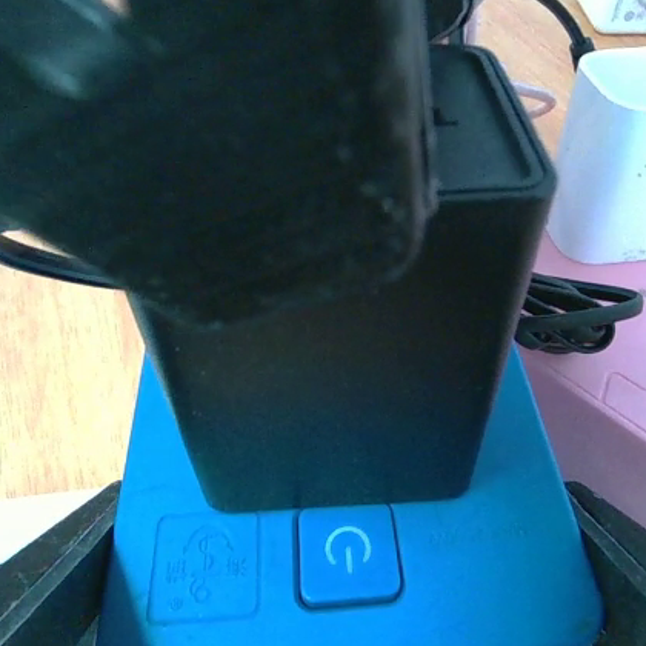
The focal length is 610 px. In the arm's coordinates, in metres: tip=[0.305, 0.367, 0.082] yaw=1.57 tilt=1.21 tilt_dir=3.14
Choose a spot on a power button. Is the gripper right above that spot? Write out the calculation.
Power button: pixel (349, 552)
Where the gripper would land: (347, 517)
Error right in the picture ~ 0.000 m
Error up in the picture ~ -0.013 m
Picture right, in the arm's axes = (cos(yaw), sin(yaw)) = (cos(1.57), sin(1.57)) = (0.001, 1.000)
Picture up, in the arm's axes = (-sin(yaw), cos(yaw)) = (-1.000, 0.001)
Move = error right * picture right + error up * picture up = 0.000 * (0.001, 1.000) + (-0.013) * (-1.000, 0.001) = (0.013, 0.000) m
Target = tip + move = (0.305, 0.367) + (0.013, 0.000) = (0.318, 0.367) m
Length of the move = sqrt(0.013**2 + 0.000**2) = 0.013 m
Lined up (within 0.02 m)? 0.013 < 0.02, so yes
